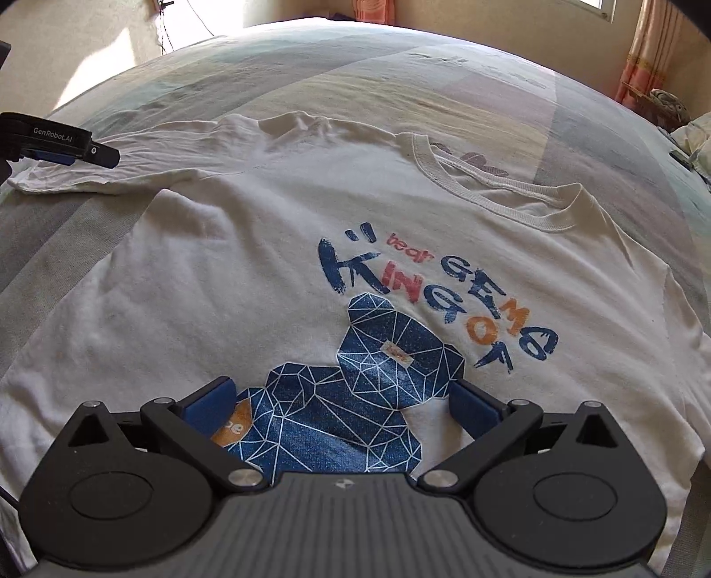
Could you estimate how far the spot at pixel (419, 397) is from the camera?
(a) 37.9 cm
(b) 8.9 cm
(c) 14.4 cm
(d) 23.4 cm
(c) 14.4 cm

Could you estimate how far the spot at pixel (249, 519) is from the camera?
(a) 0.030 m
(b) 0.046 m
(b) 0.046 m

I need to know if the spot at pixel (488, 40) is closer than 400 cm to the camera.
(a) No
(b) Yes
(b) Yes

